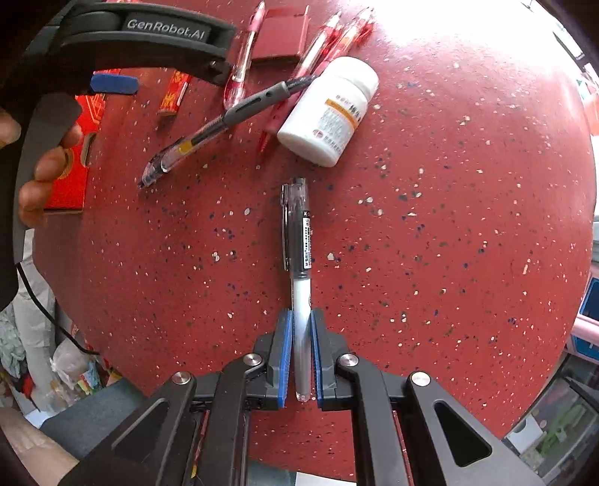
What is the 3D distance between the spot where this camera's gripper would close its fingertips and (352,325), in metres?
0.03

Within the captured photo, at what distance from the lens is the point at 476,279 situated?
0.384ft

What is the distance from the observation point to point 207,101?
0.422 ft

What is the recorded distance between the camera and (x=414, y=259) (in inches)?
4.78

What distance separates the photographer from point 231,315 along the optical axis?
0.14 metres

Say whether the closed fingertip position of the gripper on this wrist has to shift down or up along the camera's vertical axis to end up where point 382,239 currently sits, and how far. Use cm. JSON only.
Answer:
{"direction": "up", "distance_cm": 4.6}

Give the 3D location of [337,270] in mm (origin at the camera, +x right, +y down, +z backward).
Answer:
(19, 8, -128)

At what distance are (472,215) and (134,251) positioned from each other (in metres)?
0.24

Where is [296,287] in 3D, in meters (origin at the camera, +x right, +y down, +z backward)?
(-0.003, 0.017, -0.121)

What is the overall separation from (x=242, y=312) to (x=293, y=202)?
2.90 inches

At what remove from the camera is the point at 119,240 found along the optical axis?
14.9 cm

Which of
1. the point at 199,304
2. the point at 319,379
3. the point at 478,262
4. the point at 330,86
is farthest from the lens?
the point at 199,304

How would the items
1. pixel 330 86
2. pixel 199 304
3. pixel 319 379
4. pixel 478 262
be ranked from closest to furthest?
1. pixel 319 379
2. pixel 330 86
3. pixel 478 262
4. pixel 199 304

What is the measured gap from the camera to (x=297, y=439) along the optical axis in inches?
5.73

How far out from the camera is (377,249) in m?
0.12

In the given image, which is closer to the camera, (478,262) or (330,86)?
(330,86)

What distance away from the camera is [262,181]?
128 millimetres

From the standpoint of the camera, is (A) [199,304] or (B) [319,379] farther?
(A) [199,304]

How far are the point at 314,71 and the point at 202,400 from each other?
18.0 centimetres

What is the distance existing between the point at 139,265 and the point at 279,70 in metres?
0.18

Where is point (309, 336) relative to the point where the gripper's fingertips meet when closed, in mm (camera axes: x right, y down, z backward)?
(2, 7, 7)

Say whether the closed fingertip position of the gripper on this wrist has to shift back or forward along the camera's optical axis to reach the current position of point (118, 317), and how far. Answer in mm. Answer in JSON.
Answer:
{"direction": "forward", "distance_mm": 29}

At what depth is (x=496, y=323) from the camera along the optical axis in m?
0.12

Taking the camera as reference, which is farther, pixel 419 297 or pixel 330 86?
pixel 419 297

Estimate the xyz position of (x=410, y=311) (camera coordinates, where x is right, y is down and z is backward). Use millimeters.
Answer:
(64, 33, -125)

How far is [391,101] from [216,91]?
12.0 cm

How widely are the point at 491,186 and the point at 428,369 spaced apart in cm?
13.0
